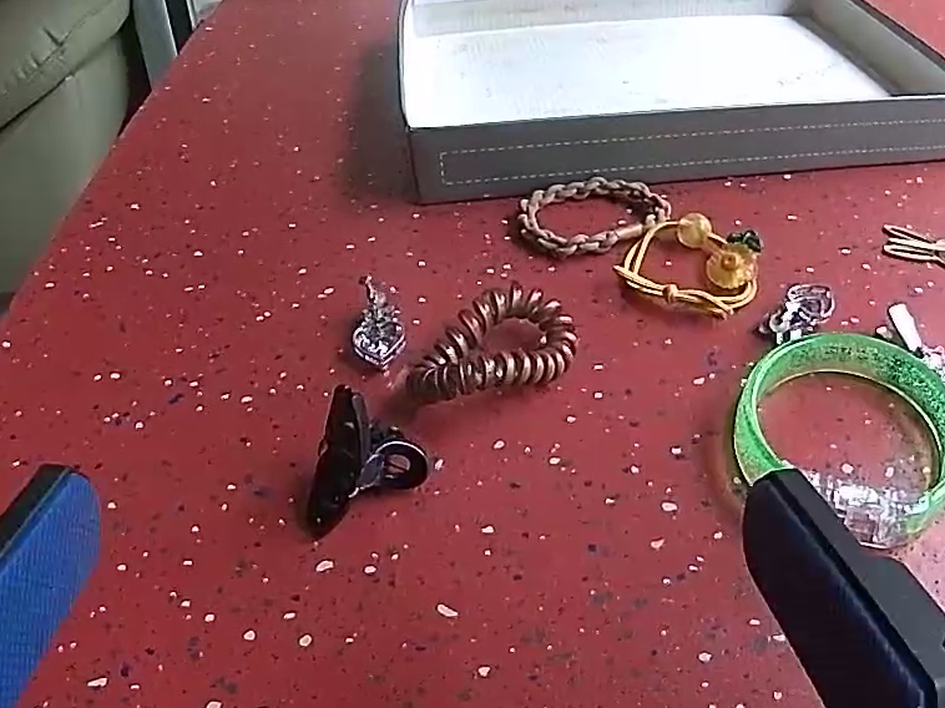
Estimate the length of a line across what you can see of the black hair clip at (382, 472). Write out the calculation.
True size ≈ 3.0 cm
Edges: (320, 457), (422, 482)
Size in the image = sqrt((422 - 320)^2 + (482 - 457)^2) = 105 px
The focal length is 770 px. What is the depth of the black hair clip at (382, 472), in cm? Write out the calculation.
Distance from the camera = focal length * true size / size in the image = 770 * 3.0 / 105 = 22.0 cm
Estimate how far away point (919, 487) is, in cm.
18.6
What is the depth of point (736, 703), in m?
0.149
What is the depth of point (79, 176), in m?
1.029
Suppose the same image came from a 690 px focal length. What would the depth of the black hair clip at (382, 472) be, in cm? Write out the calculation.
Distance from the camera = focal length * true size / size in the image = 690 * 3.0 / 105 = 19.7 cm
